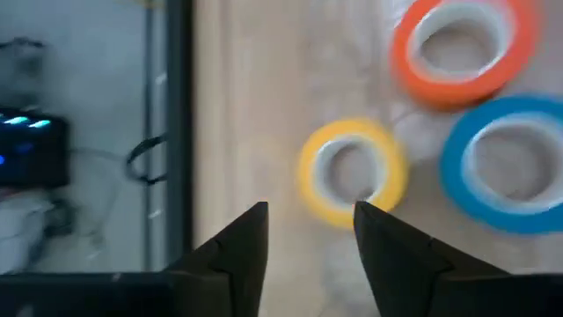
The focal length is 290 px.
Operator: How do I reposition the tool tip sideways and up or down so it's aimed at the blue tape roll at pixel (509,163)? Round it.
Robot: 10 centimetres right / 1 centimetre up
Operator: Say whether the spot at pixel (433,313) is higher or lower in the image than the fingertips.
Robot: lower
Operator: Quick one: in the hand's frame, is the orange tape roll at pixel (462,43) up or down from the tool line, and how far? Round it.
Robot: 6 centimetres up
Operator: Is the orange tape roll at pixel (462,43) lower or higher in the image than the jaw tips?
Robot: higher
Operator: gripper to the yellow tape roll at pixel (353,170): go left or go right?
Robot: right
